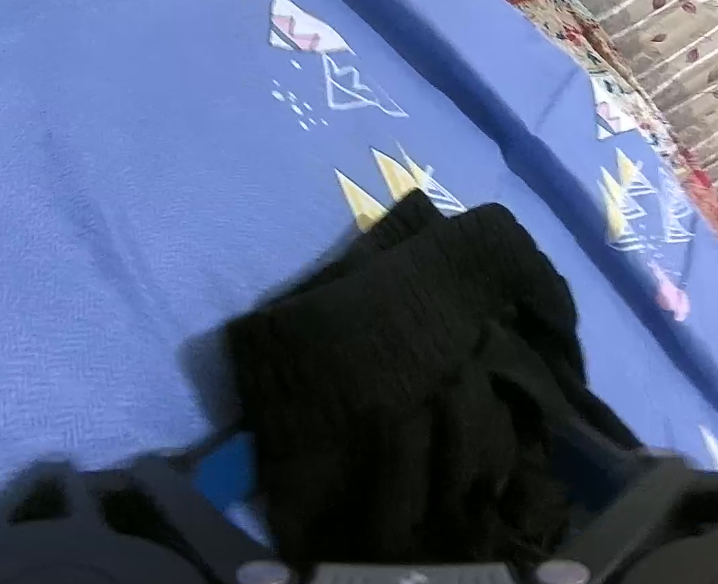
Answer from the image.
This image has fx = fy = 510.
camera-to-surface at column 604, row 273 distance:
18 in.
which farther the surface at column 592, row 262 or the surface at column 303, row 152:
The surface at column 592, row 262.
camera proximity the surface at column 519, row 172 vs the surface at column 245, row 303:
The surface at column 245, row 303.
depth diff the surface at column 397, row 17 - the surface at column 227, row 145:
8 in.
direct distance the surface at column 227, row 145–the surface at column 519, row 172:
13 in.
